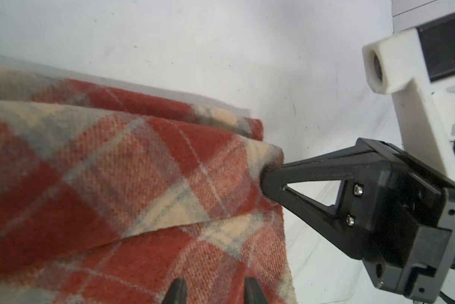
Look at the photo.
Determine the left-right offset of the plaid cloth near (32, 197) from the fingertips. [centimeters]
About 6.9 centimeters left, I think.
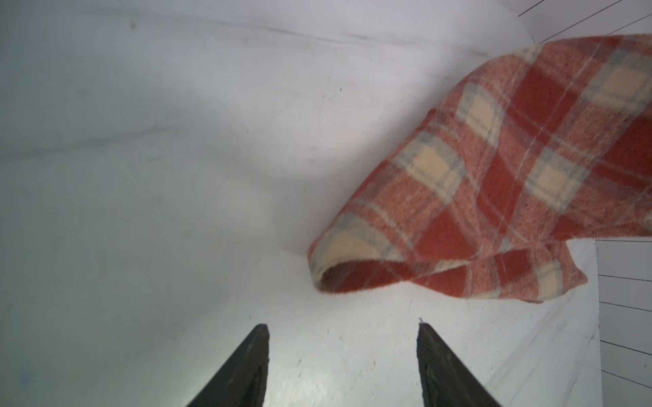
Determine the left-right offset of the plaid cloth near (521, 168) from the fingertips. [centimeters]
About 16.4 centimeters right, I think.
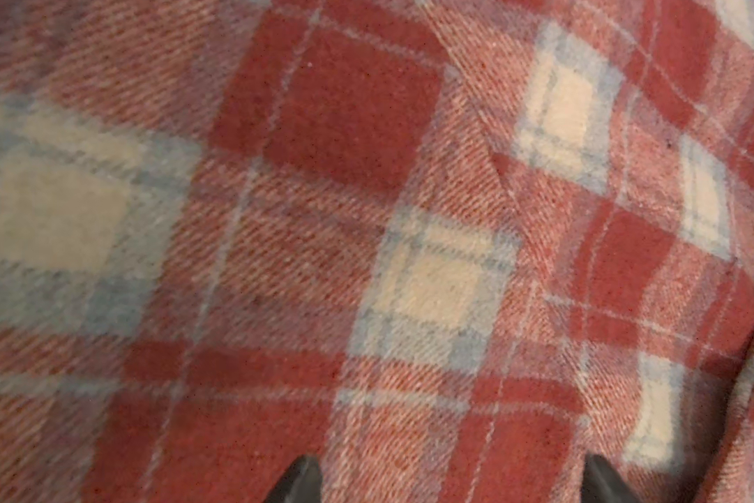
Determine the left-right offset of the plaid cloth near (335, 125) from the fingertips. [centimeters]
About 2.5 centimeters left, I think.
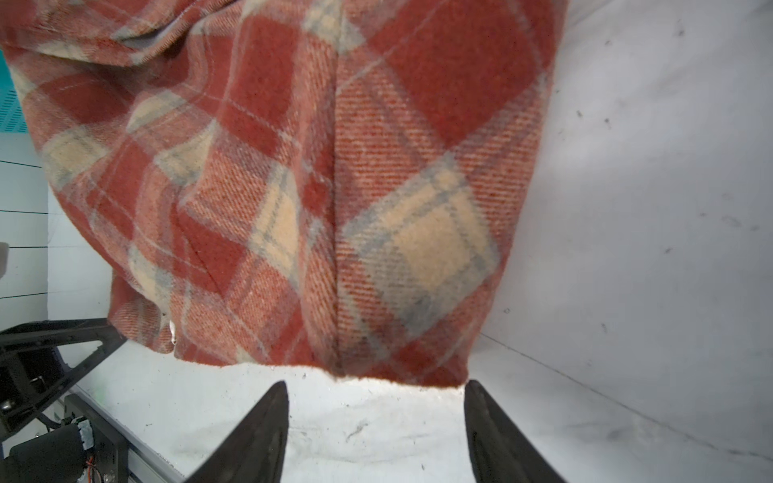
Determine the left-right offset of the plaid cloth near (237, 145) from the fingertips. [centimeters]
About 6.9 centimeters left, I think.
